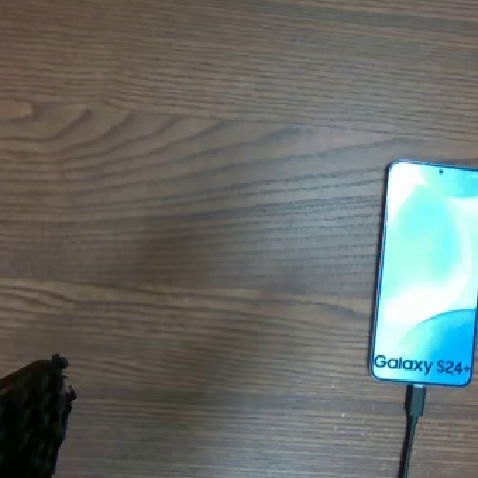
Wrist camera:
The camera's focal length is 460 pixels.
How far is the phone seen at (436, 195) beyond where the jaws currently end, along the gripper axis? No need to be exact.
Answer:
The along-axis distance from the fingertips to the phone seen at (436, 195) works out to 0.23 metres.
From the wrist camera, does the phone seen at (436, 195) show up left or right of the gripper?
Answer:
For alignment with the phone seen at (436, 195), the direction of travel is right.
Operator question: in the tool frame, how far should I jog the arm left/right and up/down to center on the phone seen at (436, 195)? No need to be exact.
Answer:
The alignment correction needed for the phone seen at (436, 195) in the gripper's own frame is 0.11 metres to the right and 0.05 metres down.
